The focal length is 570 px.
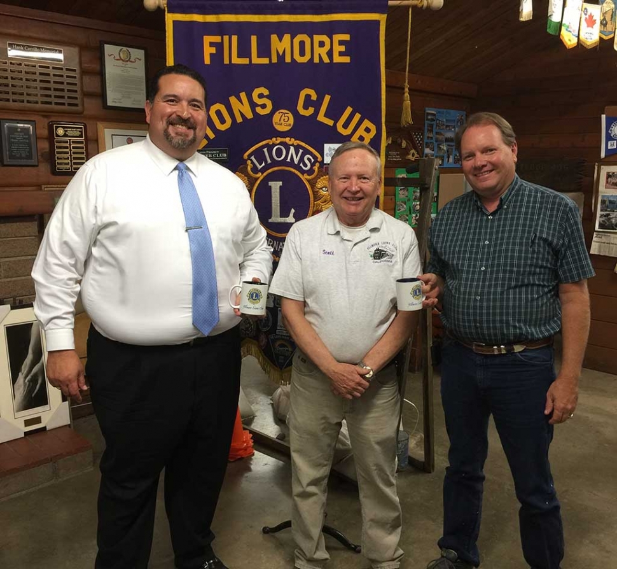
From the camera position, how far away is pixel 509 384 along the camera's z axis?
5.78 feet

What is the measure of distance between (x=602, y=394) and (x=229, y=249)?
326cm

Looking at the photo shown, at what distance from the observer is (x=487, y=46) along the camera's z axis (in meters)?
4.61

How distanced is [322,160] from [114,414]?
1.44 metres

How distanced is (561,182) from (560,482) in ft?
9.25

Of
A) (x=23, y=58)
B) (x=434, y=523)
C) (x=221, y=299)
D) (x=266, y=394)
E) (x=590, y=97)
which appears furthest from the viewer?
(x=590, y=97)

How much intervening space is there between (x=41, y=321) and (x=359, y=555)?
148 centimetres

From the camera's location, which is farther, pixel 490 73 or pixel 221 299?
pixel 490 73

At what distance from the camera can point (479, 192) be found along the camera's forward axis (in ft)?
5.91

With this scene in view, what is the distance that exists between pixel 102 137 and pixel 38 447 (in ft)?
5.69

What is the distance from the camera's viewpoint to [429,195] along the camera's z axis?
97.9 inches

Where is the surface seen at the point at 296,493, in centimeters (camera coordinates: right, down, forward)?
(-4, 74, 202)

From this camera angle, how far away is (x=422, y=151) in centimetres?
496

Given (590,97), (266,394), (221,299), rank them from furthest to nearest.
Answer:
(590,97)
(266,394)
(221,299)

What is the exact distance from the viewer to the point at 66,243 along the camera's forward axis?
65.7 inches

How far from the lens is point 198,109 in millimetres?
1845

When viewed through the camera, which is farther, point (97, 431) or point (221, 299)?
point (97, 431)

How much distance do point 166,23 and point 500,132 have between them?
5.16 ft

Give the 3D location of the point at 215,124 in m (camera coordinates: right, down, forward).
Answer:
(-0.42, -0.73, 2.57)

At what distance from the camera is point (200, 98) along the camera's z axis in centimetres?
185

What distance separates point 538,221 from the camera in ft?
5.62

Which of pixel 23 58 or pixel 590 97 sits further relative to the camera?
pixel 590 97

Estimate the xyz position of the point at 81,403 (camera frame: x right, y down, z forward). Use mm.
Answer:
(-1390, 725, 3463)
